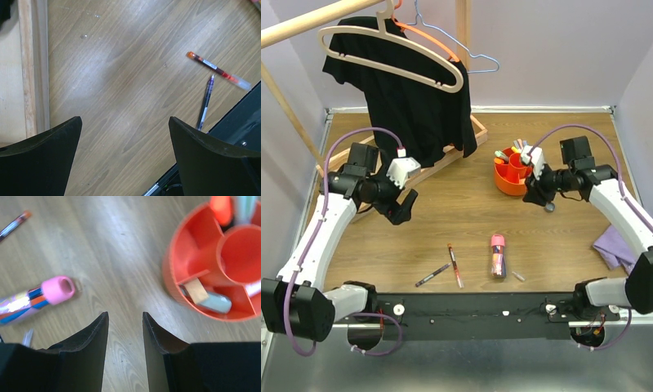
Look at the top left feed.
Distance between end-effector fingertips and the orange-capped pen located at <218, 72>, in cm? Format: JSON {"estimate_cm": 23.4}
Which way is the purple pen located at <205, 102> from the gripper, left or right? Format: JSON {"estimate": "right"}
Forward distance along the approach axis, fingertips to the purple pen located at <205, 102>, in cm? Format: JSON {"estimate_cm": 11.2}
